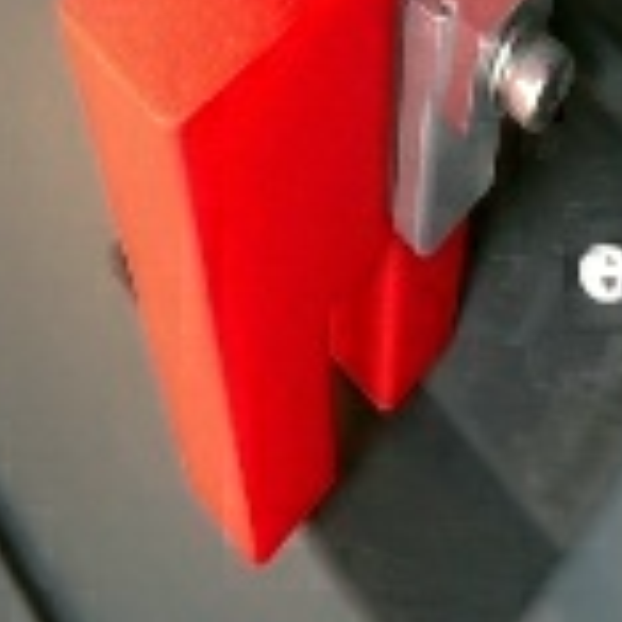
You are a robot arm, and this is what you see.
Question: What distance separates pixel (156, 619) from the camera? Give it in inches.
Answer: 10.7 inches.

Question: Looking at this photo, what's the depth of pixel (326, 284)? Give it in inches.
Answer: 5.4 inches.

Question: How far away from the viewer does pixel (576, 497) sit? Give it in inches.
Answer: 7.3 inches.

